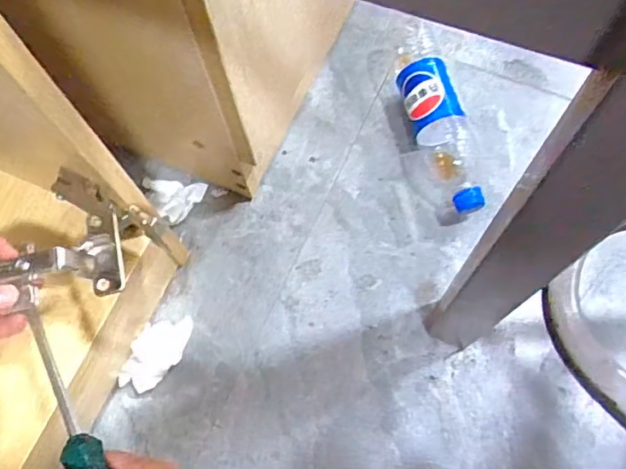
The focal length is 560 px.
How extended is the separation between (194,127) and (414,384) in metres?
0.327

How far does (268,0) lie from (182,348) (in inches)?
13.31

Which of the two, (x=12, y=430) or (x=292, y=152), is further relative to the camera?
(x=292, y=152)

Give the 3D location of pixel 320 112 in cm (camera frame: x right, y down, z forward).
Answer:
(0.8, -14.2, 66.0)

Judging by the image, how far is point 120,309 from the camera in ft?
1.676

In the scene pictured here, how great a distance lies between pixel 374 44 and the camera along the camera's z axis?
684 mm

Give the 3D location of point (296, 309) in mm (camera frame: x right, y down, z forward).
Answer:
(-17, 78, 580)

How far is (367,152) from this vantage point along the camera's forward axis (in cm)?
64.0

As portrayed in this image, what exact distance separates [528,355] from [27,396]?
448 mm

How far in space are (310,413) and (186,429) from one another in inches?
4.77

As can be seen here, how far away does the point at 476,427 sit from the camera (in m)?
0.532

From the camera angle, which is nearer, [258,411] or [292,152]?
[258,411]

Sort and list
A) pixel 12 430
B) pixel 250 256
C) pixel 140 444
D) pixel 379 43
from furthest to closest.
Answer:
pixel 379 43 → pixel 250 256 → pixel 140 444 → pixel 12 430

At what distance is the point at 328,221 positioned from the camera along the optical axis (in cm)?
61.1

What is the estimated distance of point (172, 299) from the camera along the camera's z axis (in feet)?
1.929

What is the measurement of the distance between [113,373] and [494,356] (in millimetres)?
371

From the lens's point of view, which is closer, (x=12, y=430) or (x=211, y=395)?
(x=12, y=430)

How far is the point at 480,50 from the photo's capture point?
0.673 m

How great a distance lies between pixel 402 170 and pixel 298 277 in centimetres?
16.8

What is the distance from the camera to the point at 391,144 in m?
0.640

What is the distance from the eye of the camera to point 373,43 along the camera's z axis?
68.4 cm

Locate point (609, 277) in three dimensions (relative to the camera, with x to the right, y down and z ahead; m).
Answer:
(0.305, 0.044, 0.581)

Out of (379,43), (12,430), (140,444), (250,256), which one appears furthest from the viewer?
(379,43)
